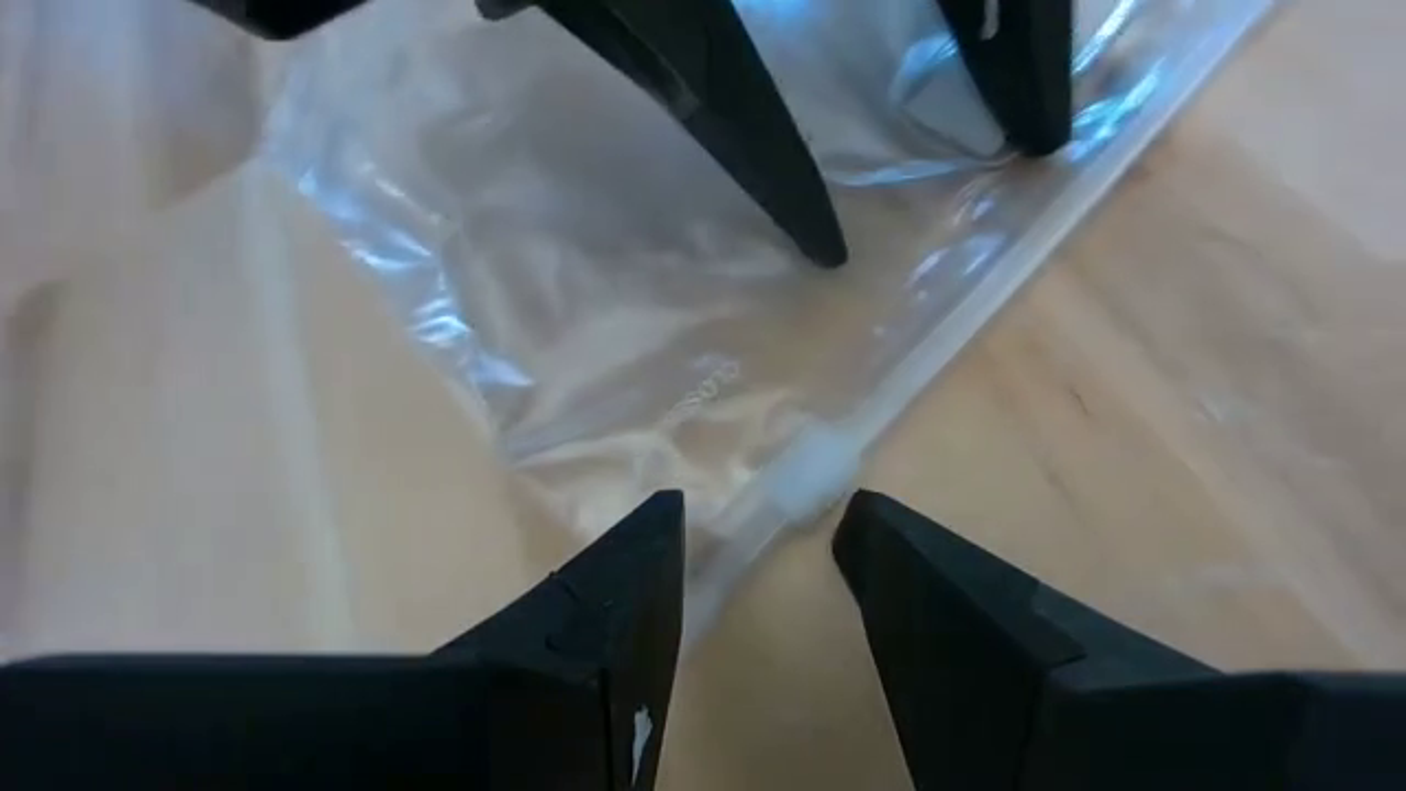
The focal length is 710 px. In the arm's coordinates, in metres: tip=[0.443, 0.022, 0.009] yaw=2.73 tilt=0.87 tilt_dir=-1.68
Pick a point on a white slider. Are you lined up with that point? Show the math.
White slider: at (807, 466)
Going straight down, the gripper lands at: (782, 533)
Offset right in the picture: about 0.005 m
Offset up in the picture: about 0.010 m
Picture right, in the arm's axes = (cos(yaw), sin(yaw)) = (cos(2.73), sin(2.73)) = (-0.916, 0.400)
Picture up, in the arm's axes = (-sin(yaw), cos(yaw)) = (-0.400, -0.916)
Move = offset right * picture right + offset up * picture up = 0.005 * (-0.916, 0.400) + 0.010 * (-0.400, -0.916) = (-0.009, -0.007) m
Target = tip + move = (0.443, 0.022) + (-0.009, -0.007) = (0.434, 0.015) m
Distance to move = sqrt((-0.009)^2 + (-0.007)^2) = 0.011 m
Lined up (within 0.02 m)? 0.011 < 0.02, so yes
